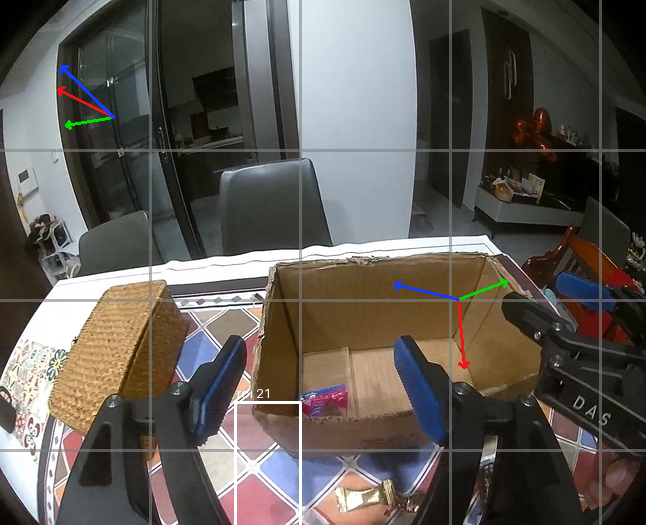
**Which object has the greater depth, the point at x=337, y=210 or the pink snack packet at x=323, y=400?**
the point at x=337, y=210

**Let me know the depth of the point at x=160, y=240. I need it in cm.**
146.1 cm

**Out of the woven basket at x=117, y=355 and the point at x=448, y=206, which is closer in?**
the woven basket at x=117, y=355

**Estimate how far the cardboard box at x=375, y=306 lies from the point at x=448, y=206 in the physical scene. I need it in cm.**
275.0 cm

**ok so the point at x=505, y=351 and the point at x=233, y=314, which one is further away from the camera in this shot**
the point at x=233, y=314

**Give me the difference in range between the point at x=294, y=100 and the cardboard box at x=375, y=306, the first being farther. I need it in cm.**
66.6 cm

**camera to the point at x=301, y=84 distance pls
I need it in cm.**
88.1 cm

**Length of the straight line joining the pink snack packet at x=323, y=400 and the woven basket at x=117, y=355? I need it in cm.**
25.8 cm

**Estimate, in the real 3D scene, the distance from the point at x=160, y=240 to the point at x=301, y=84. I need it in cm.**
133.1 cm

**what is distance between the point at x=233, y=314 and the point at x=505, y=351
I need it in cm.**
39.4 cm

